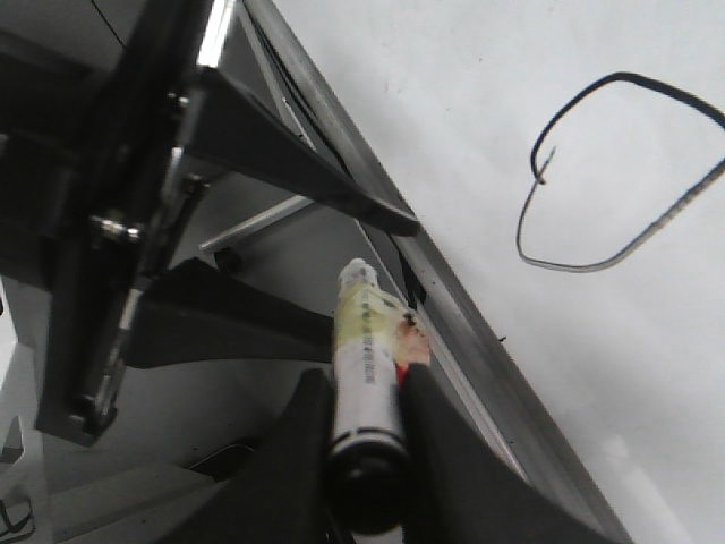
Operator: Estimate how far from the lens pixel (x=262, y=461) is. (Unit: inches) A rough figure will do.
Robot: 3 inches
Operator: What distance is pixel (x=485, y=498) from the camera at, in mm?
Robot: 68 millimeters
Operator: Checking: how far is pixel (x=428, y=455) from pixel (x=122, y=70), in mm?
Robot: 118 millimeters
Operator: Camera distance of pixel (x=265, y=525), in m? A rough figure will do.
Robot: 0.06 meters
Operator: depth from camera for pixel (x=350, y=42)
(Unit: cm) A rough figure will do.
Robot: 30 centimeters
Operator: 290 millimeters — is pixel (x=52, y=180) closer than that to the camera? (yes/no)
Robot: yes
